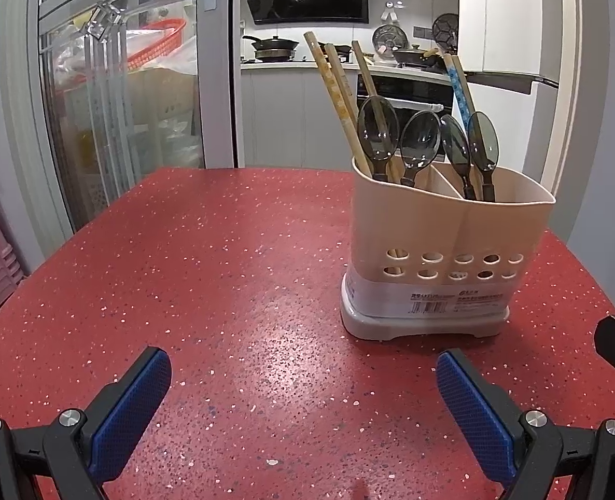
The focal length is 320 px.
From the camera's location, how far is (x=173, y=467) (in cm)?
15.3

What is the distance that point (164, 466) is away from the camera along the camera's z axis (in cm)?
15.2

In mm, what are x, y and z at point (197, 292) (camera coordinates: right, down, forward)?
(-107, 42, 298)

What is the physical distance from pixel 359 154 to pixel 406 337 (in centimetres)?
15.2

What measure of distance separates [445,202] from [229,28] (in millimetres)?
552

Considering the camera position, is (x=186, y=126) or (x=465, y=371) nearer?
(x=465, y=371)

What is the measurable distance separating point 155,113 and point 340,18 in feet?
6.318

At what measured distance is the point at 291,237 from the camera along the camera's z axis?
388 millimetres

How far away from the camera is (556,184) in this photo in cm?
43.5

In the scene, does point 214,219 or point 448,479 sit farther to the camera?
point 214,219

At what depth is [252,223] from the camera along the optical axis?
1.378ft

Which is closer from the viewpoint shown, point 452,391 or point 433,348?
point 452,391

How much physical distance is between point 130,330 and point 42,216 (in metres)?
0.955

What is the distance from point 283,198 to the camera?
0.489 m

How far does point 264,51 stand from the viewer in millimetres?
1902

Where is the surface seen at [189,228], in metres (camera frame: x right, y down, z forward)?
(-0.158, -0.029, 0.408)

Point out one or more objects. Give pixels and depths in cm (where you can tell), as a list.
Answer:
- glass sliding door (119, 59)
- red speckled tabletop (207, 266): 33.6 cm
- beige utensil holder (445, 235): 19.4 cm
- dark translucent spoons (424, 142): 23.4 cm
- wooden chopsticks (334, 85): 21.1 cm

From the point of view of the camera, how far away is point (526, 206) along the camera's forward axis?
17.7cm
